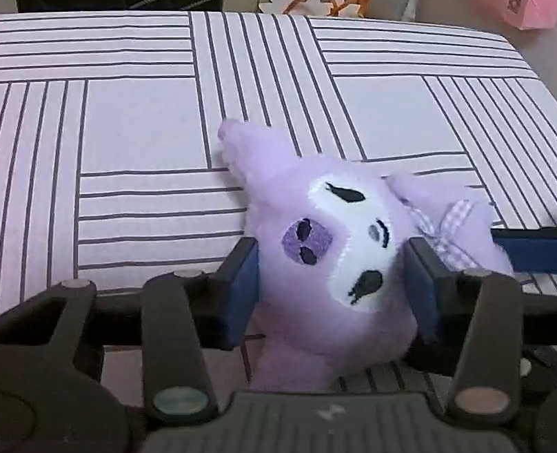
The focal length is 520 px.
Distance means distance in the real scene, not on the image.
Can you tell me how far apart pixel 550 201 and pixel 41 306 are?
0.226m

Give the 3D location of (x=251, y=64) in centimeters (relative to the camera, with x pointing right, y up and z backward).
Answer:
(-1.4, 8.1, -25.0)

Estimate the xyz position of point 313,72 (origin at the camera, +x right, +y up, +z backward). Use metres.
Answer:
(0.017, 0.079, -0.256)

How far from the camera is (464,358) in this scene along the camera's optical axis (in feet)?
0.239

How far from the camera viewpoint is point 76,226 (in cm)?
18.2

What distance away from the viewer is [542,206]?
0.737 ft

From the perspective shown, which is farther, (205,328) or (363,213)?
(363,213)

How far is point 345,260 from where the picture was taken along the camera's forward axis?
14.5cm

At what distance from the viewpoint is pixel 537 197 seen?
0.746 feet

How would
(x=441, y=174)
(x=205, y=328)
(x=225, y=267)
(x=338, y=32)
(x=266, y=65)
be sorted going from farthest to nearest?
(x=338, y=32), (x=266, y=65), (x=441, y=174), (x=225, y=267), (x=205, y=328)

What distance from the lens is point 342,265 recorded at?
0.476 ft

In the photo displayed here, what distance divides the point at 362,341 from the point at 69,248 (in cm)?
10.7

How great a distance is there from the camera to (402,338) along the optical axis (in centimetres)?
15.2

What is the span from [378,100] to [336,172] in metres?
0.103

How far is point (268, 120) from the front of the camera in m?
0.230

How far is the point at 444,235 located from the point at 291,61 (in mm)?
138

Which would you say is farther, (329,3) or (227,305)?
(329,3)

